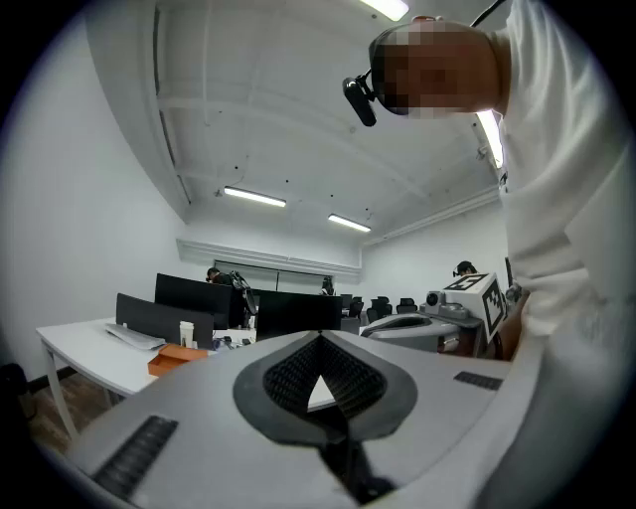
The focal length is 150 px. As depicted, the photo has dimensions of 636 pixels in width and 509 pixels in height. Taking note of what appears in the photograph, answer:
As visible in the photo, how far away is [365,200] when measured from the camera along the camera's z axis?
3.510 m

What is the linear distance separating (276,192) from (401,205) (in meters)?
3.169

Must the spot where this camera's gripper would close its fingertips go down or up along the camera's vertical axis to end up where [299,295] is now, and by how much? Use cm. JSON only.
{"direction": "down", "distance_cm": 22.7}

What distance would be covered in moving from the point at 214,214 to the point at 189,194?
2.919ft

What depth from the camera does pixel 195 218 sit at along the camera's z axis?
130.52 inches

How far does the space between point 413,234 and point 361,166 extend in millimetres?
2160

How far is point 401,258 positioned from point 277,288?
3.537m

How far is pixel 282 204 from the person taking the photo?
2.887m

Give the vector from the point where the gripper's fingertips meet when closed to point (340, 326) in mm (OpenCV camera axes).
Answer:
(166, 511, 993)

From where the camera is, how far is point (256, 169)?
107.03 inches

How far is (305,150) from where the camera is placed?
231.3 centimetres

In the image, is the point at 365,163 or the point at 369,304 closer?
the point at 365,163

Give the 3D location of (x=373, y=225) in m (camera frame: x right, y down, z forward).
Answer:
(1.733, -0.935, 4.523)

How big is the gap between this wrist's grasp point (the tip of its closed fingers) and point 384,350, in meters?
0.050

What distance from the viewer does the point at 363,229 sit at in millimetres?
3681

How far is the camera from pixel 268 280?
13.781ft

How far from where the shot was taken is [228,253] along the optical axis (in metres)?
3.473

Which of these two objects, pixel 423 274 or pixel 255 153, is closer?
pixel 255 153

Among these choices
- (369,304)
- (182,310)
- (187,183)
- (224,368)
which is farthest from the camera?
(369,304)

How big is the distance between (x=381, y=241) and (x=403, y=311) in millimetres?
2113

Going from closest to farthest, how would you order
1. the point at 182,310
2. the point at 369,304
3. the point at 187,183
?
the point at 182,310 < the point at 187,183 < the point at 369,304

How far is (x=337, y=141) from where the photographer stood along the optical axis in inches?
78.51

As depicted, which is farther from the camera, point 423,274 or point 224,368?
point 423,274

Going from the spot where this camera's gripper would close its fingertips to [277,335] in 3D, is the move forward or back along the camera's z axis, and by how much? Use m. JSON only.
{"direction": "forward", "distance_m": 0.774}

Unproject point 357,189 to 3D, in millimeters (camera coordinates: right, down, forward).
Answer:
(884, -1484, 3180)

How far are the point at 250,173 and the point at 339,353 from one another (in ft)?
11.678

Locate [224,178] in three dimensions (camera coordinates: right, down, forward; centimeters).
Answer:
(-200.7, -163.2, 269.3)
